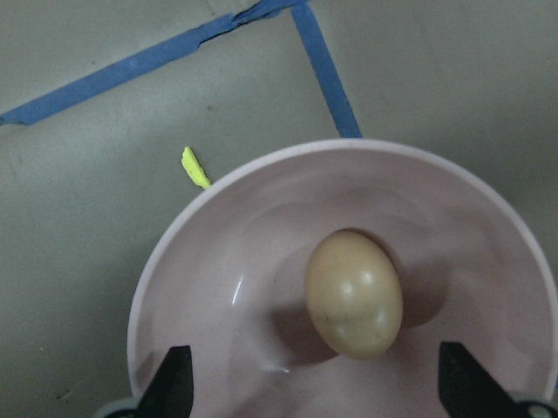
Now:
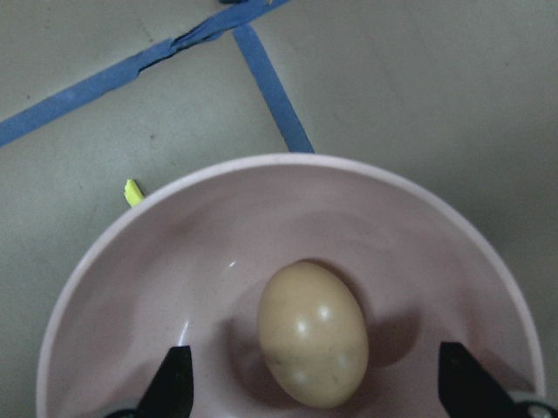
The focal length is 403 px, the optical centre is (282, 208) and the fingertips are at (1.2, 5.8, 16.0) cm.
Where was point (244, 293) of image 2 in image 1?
[288, 257]
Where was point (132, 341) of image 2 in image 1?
[193, 295]
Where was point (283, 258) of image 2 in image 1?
[327, 226]
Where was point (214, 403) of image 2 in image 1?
[256, 352]
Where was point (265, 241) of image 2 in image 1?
[311, 212]
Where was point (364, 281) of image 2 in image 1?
[401, 250]
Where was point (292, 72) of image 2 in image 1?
[345, 53]
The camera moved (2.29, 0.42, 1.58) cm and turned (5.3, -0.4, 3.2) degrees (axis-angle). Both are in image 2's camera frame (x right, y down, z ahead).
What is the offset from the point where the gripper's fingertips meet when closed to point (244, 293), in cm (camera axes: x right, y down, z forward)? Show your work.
In image 1: (288, 257)
Lens distortion: small
Corrected for the turn = (288, 257) rotated by (-5.3, 0.4, -3.2) degrees = (295, 295)
Shift in x = 295 - 244 = 51 px
Pixels from centre = 295 - 282 = 13 px
Depth = (focal length * move right - pixels from centre * move ahead) / shift = (403 * 2.29 - 13 * 1.58) / 51 = (922.87 - 20.54) / 51 = 902.33 / 51 = 17.7 cm
Right of the camera = (x - centre x) * depth / focal length = (244 - 282) * 17.7 / 403 = -1.7 cm
Down from the camera = (y - centre y) * depth / focal length = (293 - 208) * 17.7 / 403 = 3.7 cm
Offset = (right, down, depth) - fingertips = (-1.7, 3.7, 17.7) - (1.2, 5.8, 16.0) = (-2.9, -2.1, 1.7) cm
If I closed now, would that point be between the fingertips? no
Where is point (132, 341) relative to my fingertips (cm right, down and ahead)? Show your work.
In image 1: (193, 295)
Lens distortion: small
Corrected for the turn = (193, 295) rotated by (-5.3, 0.4, -3.2) degrees = (200, 340)
Shift in x = 200 - 132 = 68 px
Pixels from centre = 200 - 282 = -82 px
Depth = (focal length * move right - pixels from centre * move ahead) / shift = (403 * 2.29 - (-82) * 1.58) / 68 = (922.87 - (-129.56)) / 68 = 1052.43 / 68 = 15.5 cm
Right of the camera = (x - centre x) * depth / focal length = (132 - 282) * 15.5 / 403 = -5.8 cm
Down from the camera = (y - centre y) * depth / focal length = (341 - 208) * 15.5 / 403 = 5.1 cm
Offset = (right, down, depth) - fingertips = (-5.8, 5.1, 15.5) - (1.2, 5.8, 16.0) = (-7.0, -0.7, -0.5) cm
If I closed now, would that point be between the fingertips? no
